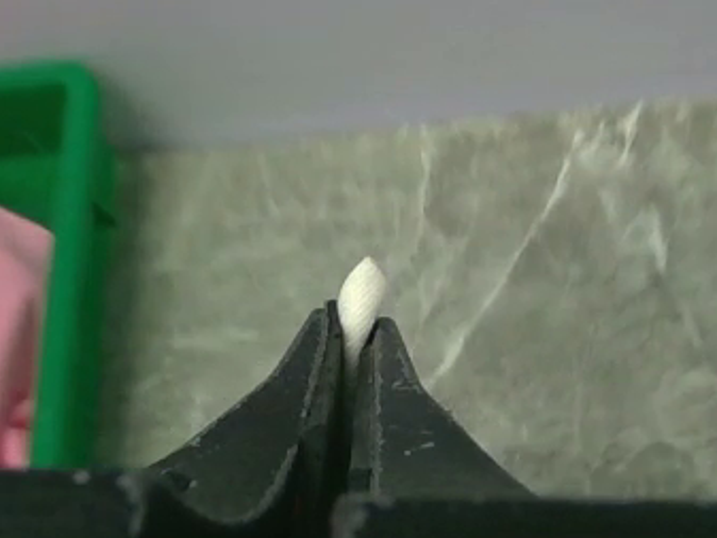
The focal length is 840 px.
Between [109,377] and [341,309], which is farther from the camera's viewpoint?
[109,377]

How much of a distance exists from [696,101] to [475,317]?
0.156m

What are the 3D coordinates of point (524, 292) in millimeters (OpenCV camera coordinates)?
(76, 10, 378)

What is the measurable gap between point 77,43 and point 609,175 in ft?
0.833

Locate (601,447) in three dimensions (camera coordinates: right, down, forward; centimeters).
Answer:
(10.3, 7.5, 35.0)

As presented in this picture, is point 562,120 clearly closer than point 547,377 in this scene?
No

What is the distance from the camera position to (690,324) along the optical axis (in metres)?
0.363

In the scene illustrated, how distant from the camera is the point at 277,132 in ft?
1.395

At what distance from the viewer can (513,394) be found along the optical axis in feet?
1.192

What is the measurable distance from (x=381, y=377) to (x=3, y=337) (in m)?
0.276

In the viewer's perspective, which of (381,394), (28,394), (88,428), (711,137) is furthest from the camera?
(711,137)

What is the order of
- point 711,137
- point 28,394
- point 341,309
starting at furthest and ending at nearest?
point 711,137 → point 28,394 → point 341,309

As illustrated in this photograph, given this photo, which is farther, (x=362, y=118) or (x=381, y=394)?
(x=362, y=118)

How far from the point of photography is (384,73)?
395 mm

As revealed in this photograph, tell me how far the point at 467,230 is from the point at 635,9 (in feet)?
0.409

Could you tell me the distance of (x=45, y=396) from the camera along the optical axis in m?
0.326

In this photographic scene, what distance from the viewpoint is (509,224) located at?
39.1 cm

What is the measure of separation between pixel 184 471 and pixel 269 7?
0.304m

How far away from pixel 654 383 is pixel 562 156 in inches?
4.59

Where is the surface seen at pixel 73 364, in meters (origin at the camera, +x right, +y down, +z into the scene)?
(-0.114, 0.038, 0.341)

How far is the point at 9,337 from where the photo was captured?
0.345 meters

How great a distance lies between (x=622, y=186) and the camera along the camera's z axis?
390 millimetres

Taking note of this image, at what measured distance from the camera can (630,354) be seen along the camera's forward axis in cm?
36.2
